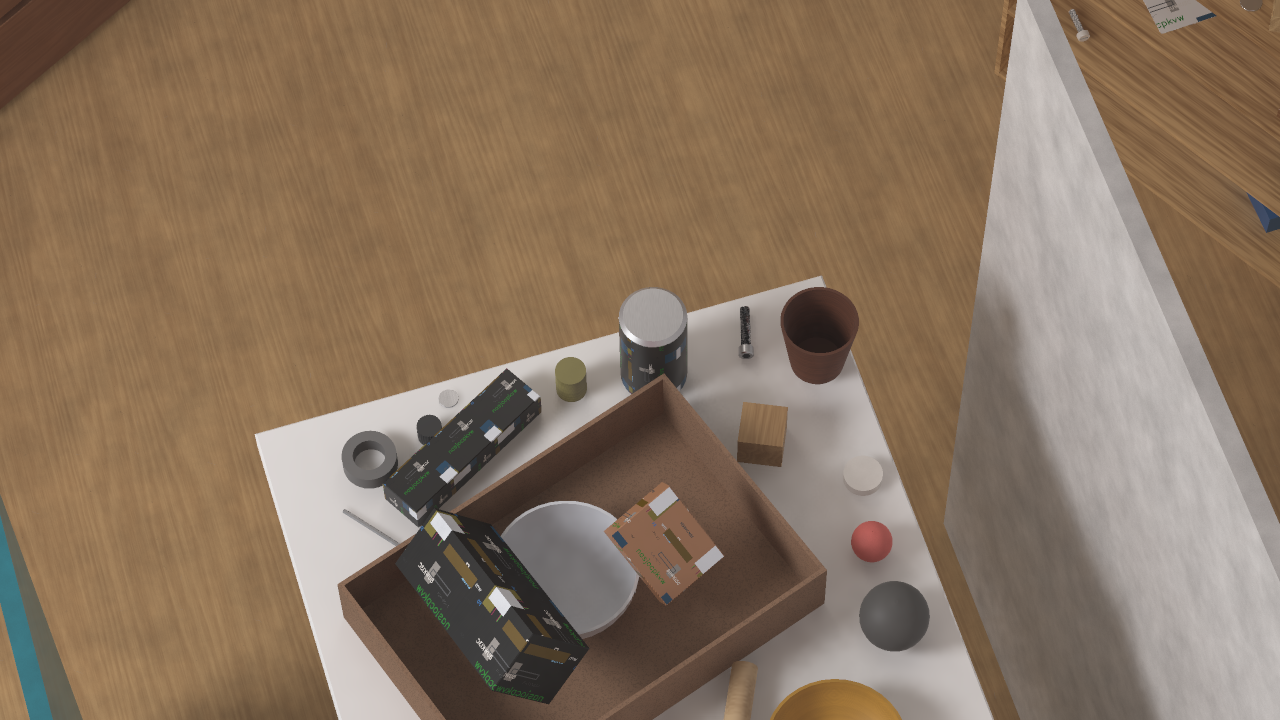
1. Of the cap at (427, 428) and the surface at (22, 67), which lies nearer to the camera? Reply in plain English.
In the depth comparison of the cap at (427, 428) and the surface at (22, 67), the closer one is the cap at (427, 428).
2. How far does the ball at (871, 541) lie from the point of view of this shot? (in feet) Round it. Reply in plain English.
The ball at (871, 541) has a depth from the camera of 12 feet.
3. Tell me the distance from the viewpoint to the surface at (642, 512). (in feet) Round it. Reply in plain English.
The distance between the lens and the surface at (642, 512) is 11 feet.
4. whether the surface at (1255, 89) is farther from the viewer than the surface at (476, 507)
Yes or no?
Yes
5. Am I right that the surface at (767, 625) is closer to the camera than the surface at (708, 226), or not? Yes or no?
Yes
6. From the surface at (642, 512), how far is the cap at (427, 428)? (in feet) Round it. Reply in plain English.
The distance of the surface at (642, 512) from the cap at (427, 428) is about 1 foot.
